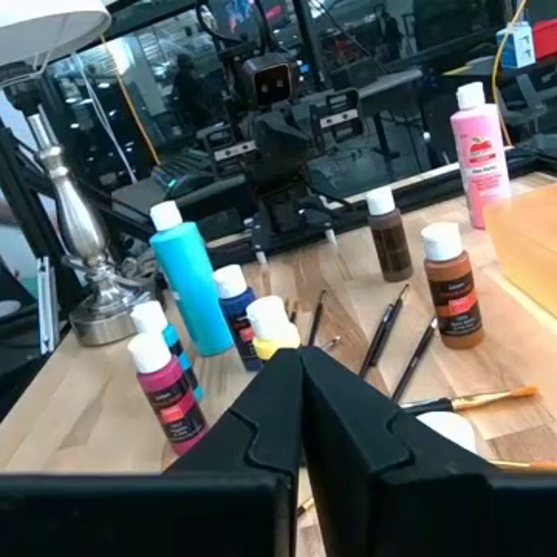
Q: Seen from the wrist camera, should the robot steer its gripper left or right to approach the white cap at x=146, y=347?
A: Left.
Q: Which has fewer pixel columns between it and the image's right edge: the white cap at x=146, y=347 or the brown bottle at x=449, y=263?
A: The brown bottle.
Q: If this image loads line by line from the top down, which of the brown bottle at x=449, y=263 or the white cap at x=146, y=347 appears on screen first?
A: The brown bottle.
Q: Moving your eyes downward from the top of the picture, which do you hit first: the white cap at x=146, y=347 or the brown bottle at x=449, y=263?
A: The brown bottle.
Q: If you listed the objects in the order a Hebrew reader scans a line, which comes first, the brown bottle at x=449, y=263 or the yellow bottle at x=276, y=333?
A: The brown bottle.
